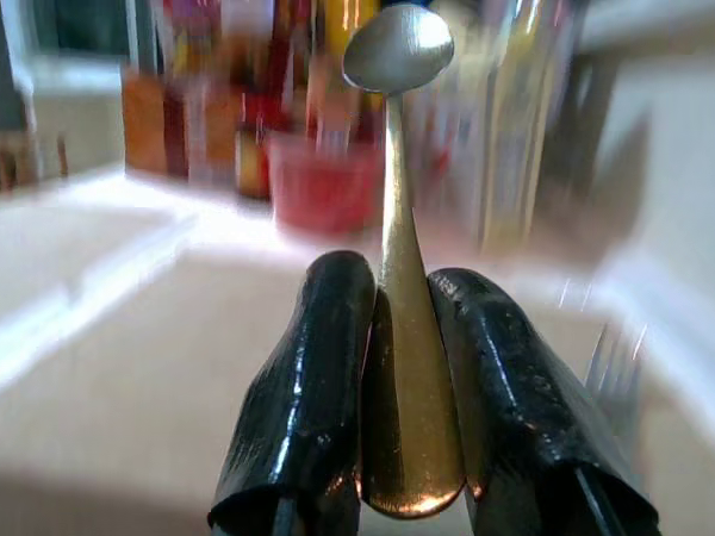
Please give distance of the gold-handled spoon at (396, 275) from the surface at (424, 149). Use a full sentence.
The direct distance between the gold-handled spoon at (396, 275) and the surface at (424, 149) works out to 429 millimetres.

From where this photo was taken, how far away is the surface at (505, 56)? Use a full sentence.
Looking through the camera, the surface at (505, 56) is about 411 millimetres away.

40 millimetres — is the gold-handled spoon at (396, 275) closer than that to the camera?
no

